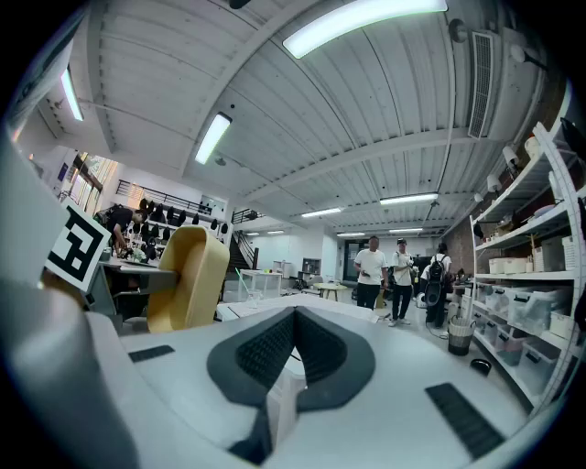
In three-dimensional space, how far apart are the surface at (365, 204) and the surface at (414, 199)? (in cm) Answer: Approx. 155 cm.
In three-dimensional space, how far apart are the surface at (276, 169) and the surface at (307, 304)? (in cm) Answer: Approx. 273 cm.
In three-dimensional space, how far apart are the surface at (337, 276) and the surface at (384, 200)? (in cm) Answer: Approx. 388 cm.
